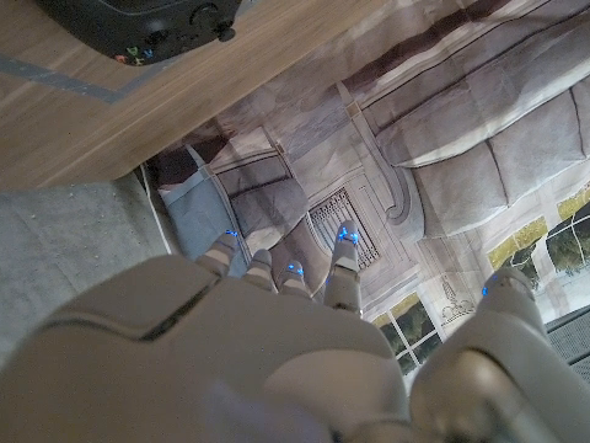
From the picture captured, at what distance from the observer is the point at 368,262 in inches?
25.58

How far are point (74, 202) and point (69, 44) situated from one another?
0.38 metres

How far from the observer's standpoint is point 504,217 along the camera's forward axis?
21.07 inches

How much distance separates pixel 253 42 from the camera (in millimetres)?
421

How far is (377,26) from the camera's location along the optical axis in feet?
1.78

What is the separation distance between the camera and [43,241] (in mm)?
479

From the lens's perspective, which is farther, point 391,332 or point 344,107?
point 391,332

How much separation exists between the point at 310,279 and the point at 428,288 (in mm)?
301

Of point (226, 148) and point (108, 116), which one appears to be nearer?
point (108, 116)

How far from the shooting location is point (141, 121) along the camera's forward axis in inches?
18.29

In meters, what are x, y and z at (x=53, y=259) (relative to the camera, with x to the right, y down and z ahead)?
(-0.373, 0.056, 0.479)

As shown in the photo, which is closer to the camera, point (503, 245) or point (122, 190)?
point (503, 245)

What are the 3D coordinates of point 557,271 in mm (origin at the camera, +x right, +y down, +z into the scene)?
(679, 118, 621)

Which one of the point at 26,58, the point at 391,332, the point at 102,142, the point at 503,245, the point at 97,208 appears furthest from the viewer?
the point at 391,332

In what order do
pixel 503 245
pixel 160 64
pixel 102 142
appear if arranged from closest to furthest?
pixel 160 64 → pixel 102 142 → pixel 503 245

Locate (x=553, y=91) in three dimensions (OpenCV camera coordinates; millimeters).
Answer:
(510, -236, 483)

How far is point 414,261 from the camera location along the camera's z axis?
25.28 inches

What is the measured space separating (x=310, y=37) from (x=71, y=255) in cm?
53.8

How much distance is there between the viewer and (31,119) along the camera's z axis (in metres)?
0.33

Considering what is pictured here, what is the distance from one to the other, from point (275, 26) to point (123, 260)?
0.50 metres

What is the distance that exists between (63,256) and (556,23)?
38.94 inches

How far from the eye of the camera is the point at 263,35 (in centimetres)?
41.7

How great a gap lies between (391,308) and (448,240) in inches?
8.26
